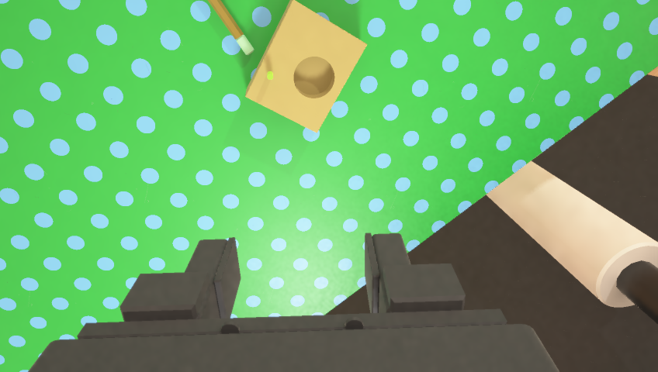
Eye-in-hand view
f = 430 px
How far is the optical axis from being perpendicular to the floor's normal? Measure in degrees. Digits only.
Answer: 64
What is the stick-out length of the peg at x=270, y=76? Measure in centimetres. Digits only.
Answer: 1.1
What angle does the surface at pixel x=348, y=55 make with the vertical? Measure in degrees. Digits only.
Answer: 90
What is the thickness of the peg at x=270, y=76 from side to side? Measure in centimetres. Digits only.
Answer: 0.4
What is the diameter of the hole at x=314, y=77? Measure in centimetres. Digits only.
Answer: 3.2
